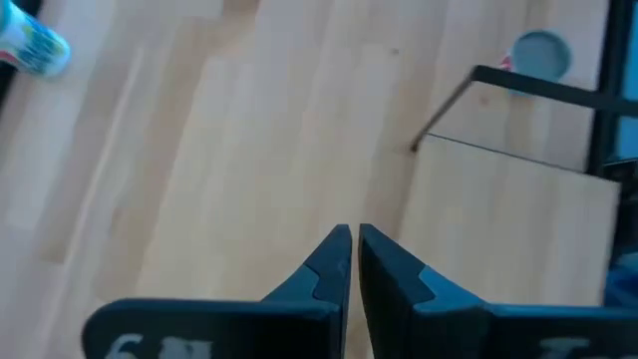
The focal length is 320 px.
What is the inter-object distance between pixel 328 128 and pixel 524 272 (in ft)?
0.83

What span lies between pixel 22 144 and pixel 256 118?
29.9 cm

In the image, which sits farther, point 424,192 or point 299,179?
point 299,179

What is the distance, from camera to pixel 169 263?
372mm

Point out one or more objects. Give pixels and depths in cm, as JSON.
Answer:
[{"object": "strip", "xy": [439, 114], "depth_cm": 27.3}, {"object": "grey-topped can", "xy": [539, 52], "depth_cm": 36.3}]

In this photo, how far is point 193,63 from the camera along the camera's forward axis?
408 millimetres

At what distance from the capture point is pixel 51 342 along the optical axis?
365mm

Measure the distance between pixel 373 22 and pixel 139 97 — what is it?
1.019 feet

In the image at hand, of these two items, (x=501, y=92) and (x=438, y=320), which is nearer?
(x=438, y=320)

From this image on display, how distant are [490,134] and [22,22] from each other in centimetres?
54.3

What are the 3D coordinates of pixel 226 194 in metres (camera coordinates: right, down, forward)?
(-0.112, 0.015, 0.381)

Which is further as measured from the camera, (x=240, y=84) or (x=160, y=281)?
(x=240, y=84)

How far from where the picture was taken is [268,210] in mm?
375

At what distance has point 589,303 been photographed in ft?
0.98

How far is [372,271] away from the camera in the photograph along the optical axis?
3.28 inches

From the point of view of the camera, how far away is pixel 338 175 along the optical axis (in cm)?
37.8

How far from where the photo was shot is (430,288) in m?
0.06

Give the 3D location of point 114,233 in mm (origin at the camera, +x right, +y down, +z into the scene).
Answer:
(-247, 61, 380)
